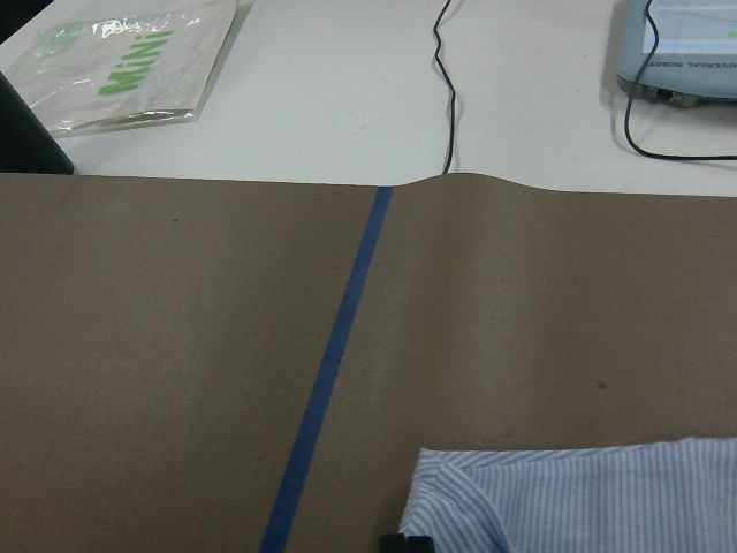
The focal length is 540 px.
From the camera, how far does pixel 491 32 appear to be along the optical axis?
2.015 ft

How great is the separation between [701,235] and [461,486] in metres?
0.175

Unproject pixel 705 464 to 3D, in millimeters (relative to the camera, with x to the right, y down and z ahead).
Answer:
(123, 68, 195)

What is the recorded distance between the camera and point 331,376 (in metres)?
0.252

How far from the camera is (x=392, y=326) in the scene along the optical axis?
263 mm

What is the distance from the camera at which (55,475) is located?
0.248 metres

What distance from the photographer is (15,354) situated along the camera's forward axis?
0.301 m

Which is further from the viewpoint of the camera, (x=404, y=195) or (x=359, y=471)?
(x=404, y=195)

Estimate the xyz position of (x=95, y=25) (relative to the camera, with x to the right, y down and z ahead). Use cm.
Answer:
(-42.5, -39.4, 82.8)

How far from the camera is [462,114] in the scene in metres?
0.529

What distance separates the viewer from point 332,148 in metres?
0.535

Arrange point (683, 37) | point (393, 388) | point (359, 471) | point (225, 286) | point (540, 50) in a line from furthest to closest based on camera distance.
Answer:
point (540, 50), point (683, 37), point (225, 286), point (393, 388), point (359, 471)

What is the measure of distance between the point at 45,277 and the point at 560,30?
21.89 inches

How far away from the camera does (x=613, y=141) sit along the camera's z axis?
1.527 feet

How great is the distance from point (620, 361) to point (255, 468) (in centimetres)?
16.4

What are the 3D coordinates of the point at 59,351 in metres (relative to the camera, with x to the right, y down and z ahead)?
(-0.171, 0.040, 0.296)

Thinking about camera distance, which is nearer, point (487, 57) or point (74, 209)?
point (74, 209)

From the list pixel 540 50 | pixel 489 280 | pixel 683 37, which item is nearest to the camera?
pixel 489 280

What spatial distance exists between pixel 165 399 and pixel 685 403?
0.762 feet

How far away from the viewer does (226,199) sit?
0.350 metres

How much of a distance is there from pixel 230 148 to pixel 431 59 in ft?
0.801

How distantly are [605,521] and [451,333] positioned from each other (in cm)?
9.9

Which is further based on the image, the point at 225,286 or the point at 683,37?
the point at 683,37
